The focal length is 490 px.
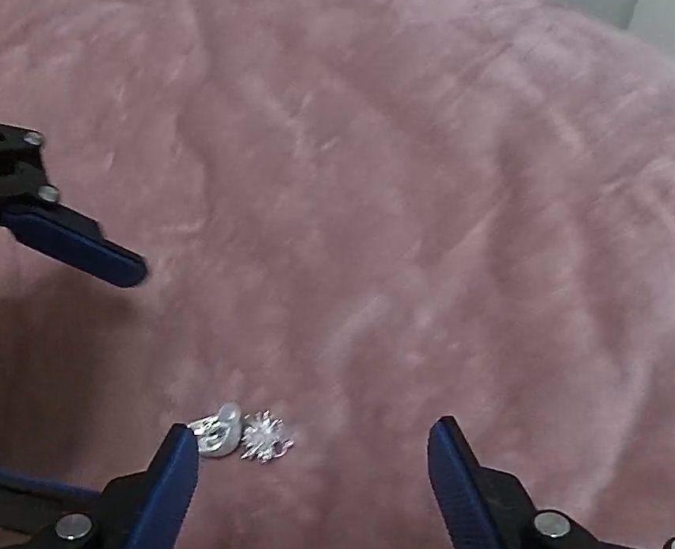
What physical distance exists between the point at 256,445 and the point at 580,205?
0.695 feet

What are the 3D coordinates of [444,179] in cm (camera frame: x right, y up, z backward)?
(5.9, 5.3, -26.2)

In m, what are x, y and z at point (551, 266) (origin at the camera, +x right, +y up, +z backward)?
(0.107, 0.005, -0.227)

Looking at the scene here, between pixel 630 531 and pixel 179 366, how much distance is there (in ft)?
0.661

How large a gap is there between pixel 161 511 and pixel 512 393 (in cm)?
15.2

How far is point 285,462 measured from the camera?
17.4cm

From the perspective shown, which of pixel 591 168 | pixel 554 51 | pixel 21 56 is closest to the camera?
pixel 591 168

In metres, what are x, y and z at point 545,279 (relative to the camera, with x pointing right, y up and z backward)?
(0.102, -0.002, -0.223)

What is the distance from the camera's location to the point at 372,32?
35.5 centimetres

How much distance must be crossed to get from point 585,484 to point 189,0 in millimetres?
439

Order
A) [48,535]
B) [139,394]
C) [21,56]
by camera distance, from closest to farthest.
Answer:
[48,535] < [139,394] < [21,56]

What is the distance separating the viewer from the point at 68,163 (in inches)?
10.33

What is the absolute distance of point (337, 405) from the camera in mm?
190

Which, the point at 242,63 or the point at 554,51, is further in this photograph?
the point at 554,51

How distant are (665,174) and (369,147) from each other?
20.2 cm

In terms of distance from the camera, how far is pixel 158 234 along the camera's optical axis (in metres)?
0.235

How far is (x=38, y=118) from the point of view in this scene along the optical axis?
277mm

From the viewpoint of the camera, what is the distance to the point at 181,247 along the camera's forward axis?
9.10 inches

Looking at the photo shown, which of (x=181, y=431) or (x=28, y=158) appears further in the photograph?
(x=28, y=158)

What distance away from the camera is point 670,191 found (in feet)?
0.848

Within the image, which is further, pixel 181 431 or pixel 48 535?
pixel 181 431

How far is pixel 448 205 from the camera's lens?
9.86 inches

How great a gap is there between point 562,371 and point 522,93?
0.212 m
